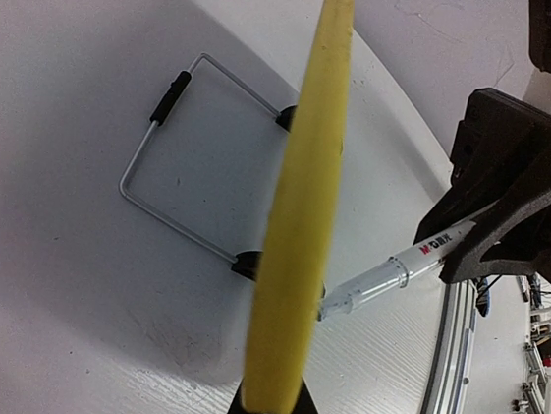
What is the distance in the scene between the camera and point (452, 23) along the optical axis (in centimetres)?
48.6

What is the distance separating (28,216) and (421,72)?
25.69 inches

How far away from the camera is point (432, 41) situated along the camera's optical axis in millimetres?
525

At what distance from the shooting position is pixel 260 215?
277 millimetres

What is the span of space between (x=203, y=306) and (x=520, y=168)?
205 millimetres

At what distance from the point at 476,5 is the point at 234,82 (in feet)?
1.578

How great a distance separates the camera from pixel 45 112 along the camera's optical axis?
0.187 meters

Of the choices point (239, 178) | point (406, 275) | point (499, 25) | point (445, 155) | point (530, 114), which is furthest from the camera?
point (445, 155)

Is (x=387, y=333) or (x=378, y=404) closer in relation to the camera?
(x=378, y=404)

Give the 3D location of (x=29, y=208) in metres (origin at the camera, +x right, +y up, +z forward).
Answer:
(-0.149, -0.001, 0.166)

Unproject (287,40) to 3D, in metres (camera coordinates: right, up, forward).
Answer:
(0.015, 0.212, 0.393)

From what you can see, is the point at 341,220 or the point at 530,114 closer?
the point at 530,114

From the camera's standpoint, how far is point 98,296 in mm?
178

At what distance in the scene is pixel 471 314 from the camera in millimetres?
464

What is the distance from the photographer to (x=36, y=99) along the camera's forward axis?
18.4 centimetres

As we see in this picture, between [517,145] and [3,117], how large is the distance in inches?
11.41

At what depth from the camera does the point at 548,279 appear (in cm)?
12.8
